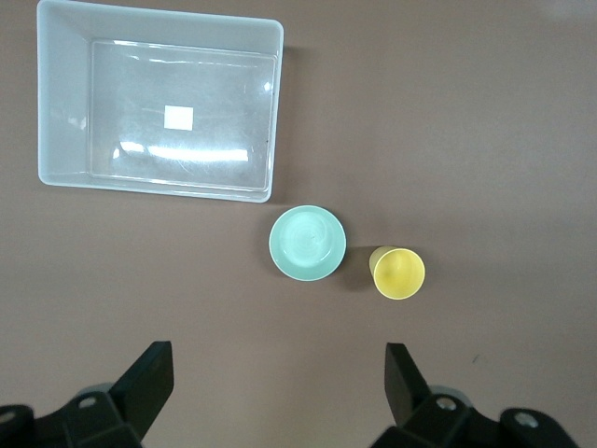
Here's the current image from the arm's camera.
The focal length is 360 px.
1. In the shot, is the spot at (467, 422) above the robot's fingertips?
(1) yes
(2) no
(2) no
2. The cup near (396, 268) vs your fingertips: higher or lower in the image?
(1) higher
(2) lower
(1) higher
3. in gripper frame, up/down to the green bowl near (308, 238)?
Up 0.6 centimeters.
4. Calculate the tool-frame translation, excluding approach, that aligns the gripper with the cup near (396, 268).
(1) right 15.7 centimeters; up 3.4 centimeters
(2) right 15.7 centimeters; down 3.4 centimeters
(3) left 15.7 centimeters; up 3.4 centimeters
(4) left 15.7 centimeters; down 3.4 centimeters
(2) right 15.7 centimeters; down 3.4 centimeters
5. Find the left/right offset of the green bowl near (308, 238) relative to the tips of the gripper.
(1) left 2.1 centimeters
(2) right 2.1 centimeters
(2) right 2.1 centimeters
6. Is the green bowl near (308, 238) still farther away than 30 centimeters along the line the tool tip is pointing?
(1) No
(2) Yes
(2) Yes
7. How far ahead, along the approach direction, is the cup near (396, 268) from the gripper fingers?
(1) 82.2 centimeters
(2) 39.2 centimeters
(2) 39.2 centimeters
